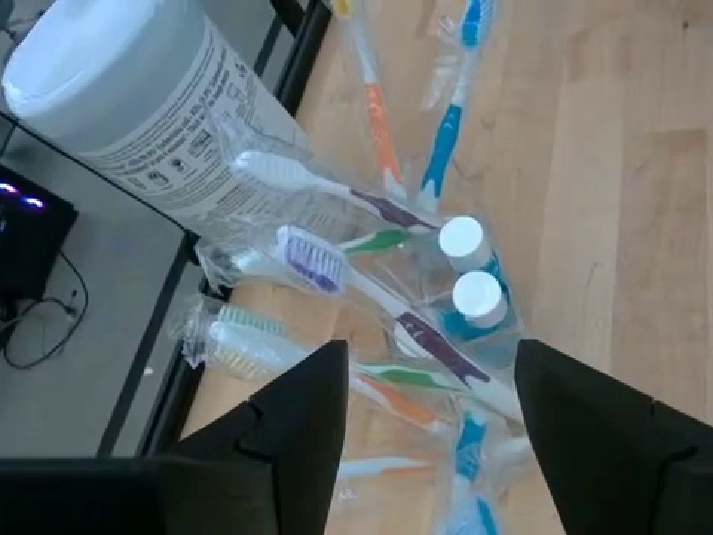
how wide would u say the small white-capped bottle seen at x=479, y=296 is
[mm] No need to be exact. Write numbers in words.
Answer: Twenty-two millimetres.
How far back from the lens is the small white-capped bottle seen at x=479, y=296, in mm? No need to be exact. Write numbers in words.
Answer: Two hundred nineteen millimetres.
